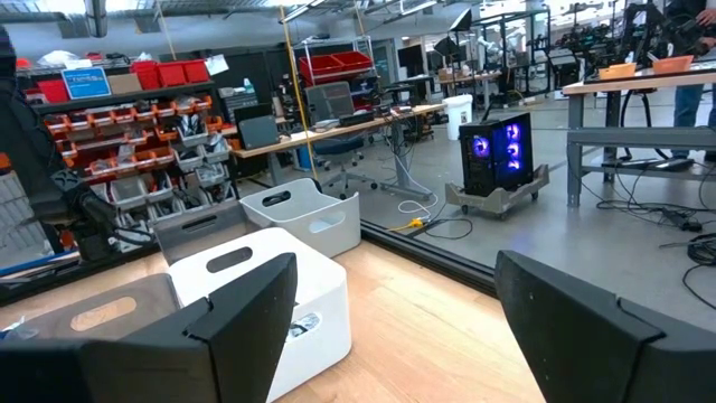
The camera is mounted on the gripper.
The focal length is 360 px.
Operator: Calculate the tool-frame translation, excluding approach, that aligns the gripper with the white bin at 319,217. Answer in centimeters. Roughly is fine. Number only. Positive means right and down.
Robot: (-7, 15)
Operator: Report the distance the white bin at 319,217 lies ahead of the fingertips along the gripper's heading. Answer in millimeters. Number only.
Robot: 383
